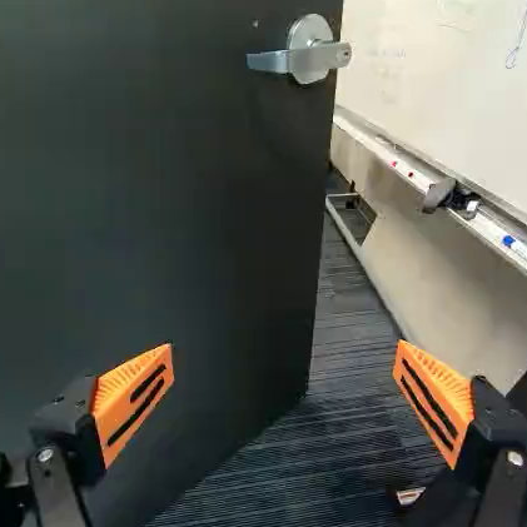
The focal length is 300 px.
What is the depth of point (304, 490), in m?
0.865
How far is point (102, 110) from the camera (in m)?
0.324
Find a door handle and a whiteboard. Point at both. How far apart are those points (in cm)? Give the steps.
Door handle: pixel (309, 50), depth: about 38.0 cm
Whiteboard: pixel (491, 55), depth: about 66.2 cm
Offset in the image plane: about 49.4 cm
Depth offset = 66.2 - 38.0 = 28.2 cm
Distance = sqrt(offset in the image plane^2 + depth offset^2) = sqrt(49.4^2 + 28.2^2) = 56.9 cm
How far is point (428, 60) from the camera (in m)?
0.876
